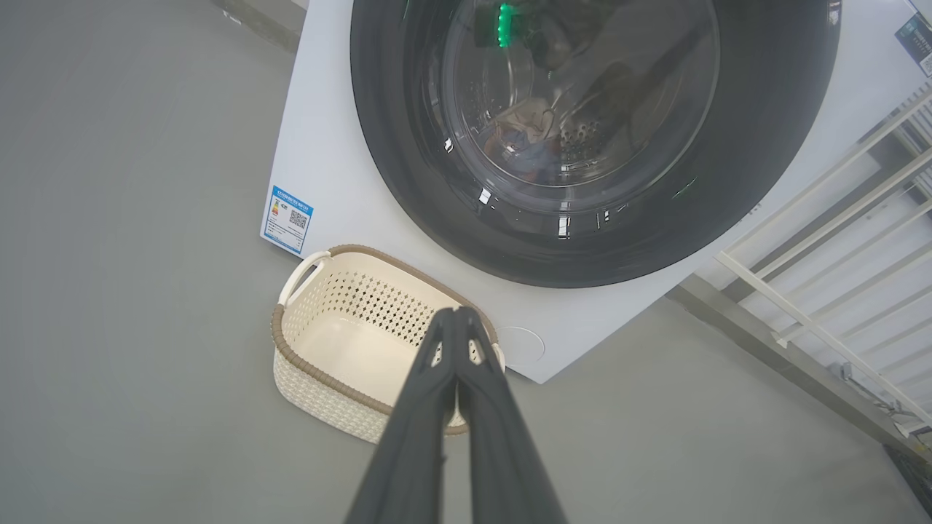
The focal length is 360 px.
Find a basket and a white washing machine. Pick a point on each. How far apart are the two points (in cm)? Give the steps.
Basket: at (351, 321), depth ≈ 58.1 cm
White washing machine: at (512, 195), depth ≈ 47.7 cm
Gap in the image plane ≈ 31.5 cm
Depth gap = 58.1 - 47.7 = 10.4 cm
Straight-line distance = √(gap in the image plane² + depth gap²) = √(31.5² + 10.4²) = 33.2 cm
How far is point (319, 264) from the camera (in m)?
0.48
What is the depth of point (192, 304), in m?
0.47
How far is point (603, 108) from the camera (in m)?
0.45
